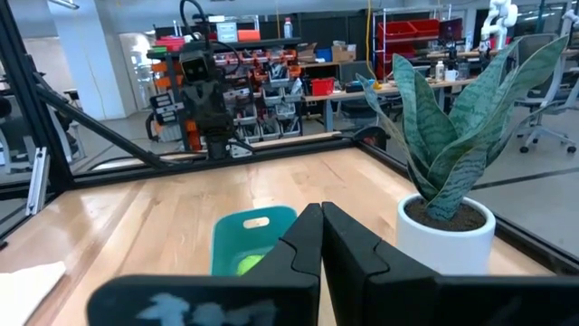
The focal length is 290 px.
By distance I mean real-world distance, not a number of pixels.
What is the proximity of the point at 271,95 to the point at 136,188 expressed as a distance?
1.782m

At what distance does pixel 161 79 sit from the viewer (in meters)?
2.618

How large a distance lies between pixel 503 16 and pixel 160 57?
3.151m

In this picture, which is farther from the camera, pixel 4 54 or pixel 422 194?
pixel 4 54

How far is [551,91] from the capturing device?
8.343ft

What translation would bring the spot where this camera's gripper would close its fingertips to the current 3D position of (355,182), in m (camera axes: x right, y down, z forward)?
(0.117, 0.016, 0.470)

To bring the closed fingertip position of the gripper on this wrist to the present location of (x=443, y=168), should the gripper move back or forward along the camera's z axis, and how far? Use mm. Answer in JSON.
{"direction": "forward", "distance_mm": 173}

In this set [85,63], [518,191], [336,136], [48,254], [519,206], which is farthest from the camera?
[85,63]

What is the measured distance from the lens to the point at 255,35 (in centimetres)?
224.9

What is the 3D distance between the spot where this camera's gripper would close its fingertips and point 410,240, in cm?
23.2

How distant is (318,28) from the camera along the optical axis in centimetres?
386.0

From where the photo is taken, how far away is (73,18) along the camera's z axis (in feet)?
14.491

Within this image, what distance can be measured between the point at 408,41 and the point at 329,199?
3.786m

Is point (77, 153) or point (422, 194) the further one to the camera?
point (77, 153)

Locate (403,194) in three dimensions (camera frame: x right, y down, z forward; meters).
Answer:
(0.195, 0.051, 0.512)

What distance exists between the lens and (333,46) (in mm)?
3544

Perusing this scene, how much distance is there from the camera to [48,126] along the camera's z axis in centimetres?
63.0

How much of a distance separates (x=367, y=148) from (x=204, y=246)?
0.470 meters

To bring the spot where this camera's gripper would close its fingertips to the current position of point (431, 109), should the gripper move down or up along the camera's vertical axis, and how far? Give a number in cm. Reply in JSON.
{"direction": "up", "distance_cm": 7.4}

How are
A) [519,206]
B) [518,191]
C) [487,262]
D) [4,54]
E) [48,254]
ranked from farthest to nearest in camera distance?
[518,191] → [519,206] → [4,54] → [48,254] → [487,262]

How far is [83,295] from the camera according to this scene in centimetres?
34.7

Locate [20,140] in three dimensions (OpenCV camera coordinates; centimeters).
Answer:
(-251.6, -22.5, 269.1)

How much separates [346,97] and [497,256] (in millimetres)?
2212

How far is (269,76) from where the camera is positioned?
2227mm

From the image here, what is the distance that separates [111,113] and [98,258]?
17.502 feet

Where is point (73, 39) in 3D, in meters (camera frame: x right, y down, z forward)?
(-3.374, -1.945, 4.490)

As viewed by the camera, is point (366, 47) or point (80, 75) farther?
point (80, 75)
